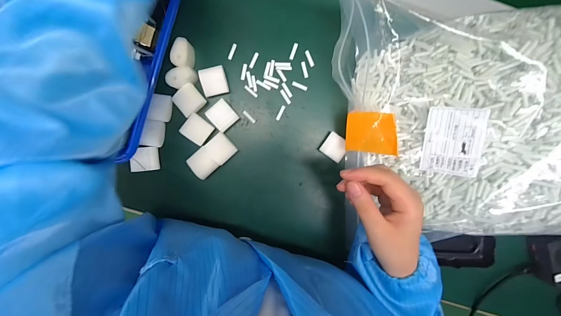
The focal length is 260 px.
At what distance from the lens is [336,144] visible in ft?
1.211

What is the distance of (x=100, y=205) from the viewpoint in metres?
0.200

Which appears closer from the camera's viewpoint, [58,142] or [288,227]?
[58,142]

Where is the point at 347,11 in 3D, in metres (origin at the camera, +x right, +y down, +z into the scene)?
(0.080, -0.174, 0.304)

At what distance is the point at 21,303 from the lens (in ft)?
0.433

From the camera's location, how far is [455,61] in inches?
12.72

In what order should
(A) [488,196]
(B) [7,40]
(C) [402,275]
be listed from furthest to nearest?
(A) [488,196]
(C) [402,275]
(B) [7,40]

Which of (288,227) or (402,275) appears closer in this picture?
(402,275)

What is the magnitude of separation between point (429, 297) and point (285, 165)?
0.770ft

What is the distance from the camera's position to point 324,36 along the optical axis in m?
0.361

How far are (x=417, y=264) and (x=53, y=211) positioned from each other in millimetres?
318

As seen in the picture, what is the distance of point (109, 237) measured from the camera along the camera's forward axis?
0.202 metres

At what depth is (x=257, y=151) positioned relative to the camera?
0.381 meters

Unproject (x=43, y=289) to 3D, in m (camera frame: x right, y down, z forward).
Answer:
(-0.132, 0.073, 0.142)

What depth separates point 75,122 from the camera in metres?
0.206

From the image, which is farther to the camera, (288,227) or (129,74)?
(288,227)

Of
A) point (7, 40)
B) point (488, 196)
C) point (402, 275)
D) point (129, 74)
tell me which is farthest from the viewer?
point (488, 196)

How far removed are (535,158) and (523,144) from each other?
0.019 meters

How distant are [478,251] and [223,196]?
398mm

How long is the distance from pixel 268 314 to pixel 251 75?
292 mm

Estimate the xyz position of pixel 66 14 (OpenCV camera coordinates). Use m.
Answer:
(-0.155, -0.103, 0.185)

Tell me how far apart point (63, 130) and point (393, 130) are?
344 mm

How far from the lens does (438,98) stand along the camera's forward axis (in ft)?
1.085
